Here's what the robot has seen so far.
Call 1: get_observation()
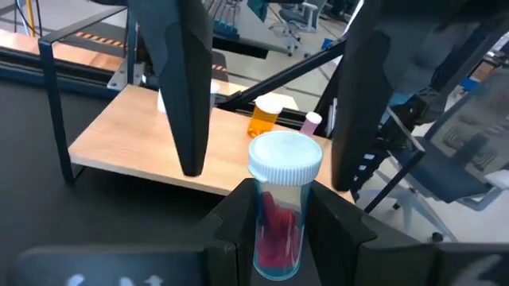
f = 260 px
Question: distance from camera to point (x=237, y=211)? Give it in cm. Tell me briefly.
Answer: About 7.5 cm from the camera.

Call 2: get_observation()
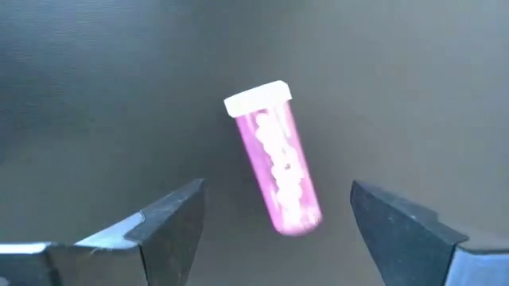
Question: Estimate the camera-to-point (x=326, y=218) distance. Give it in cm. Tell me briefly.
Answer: Close to 13.5 cm.

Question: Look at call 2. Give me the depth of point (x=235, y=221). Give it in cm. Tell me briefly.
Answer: Looks like 13.0 cm.

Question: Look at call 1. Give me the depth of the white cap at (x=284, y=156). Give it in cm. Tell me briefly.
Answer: That's 8.6 cm.

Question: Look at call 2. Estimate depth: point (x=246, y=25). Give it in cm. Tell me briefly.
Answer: Approximately 12.2 cm.

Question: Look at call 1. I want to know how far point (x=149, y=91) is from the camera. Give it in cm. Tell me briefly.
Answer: I'd estimate 45.7 cm.

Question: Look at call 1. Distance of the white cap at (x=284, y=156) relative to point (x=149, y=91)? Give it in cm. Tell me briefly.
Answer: ~43.3 cm

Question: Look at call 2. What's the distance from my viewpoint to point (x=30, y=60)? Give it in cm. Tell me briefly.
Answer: Depth: 11.3 cm.

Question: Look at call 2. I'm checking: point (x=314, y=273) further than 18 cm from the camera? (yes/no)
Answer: No

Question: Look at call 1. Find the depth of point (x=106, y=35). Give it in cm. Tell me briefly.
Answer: Maybe 249.7 cm.

